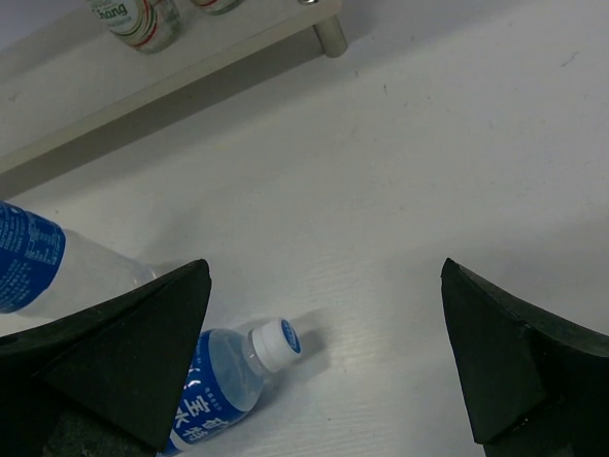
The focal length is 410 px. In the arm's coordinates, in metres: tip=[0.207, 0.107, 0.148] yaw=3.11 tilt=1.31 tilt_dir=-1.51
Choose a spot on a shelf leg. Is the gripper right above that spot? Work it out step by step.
Shelf leg: at (333, 41)
Where the gripper would land: (401, 334)
Gap right in the image ≈ -0.046 m
Gap up in the image ≈ 0.271 m
Image right, in the arm's axes = (cos(yaw), sin(yaw)) = (cos(3.11), sin(3.11)) = (-1.000, 0.032)
Image up, in the arm's axes = (-sin(yaw), cos(yaw)) = (-0.032, -1.000)
Move = gap right * image right + gap up * image up = -0.046 * (-1.000, 0.032) + 0.271 * (-0.032, -1.000) = (0.037, -0.272) m
Goal = tip + move = (0.207, 0.107) + (0.037, -0.272) = (0.244, -0.165) m
Length of the move = sqrt(0.037^2 + (-0.272)^2) = 0.275 m
Lined up (within 0.02 m)? 0.275 >= 0.02, so no
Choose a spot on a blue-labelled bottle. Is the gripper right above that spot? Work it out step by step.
Blue-labelled bottle: at (58, 273)
Where the gripper would land: (401, 334)
Gap right in the image ≈ -0.212 m
Gap up in the image ≈ 0.033 m
Image right, in the arm's axes = (cos(yaw), sin(yaw)) = (cos(3.11), sin(3.11)) = (-1.000, 0.032)
Image up, in the arm's axes = (-sin(yaw), cos(yaw)) = (-0.032, -1.000)
Move = gap right * image right + gap up * image up = -0.212 * (-1.000, 0.032) + 0.033 * (-0.032, -1.000) = (0.211, -0.040) m
Goal = tip + move = (0.207, 0.107) + (0.211, -0.040) = (0.418, 0.067) m
Length of the move = sqrt(0.211^2 + (-0.040)^2) = 0.215 m
Lined up (within 0.02 m)? 0.215 >= 0.02, so no
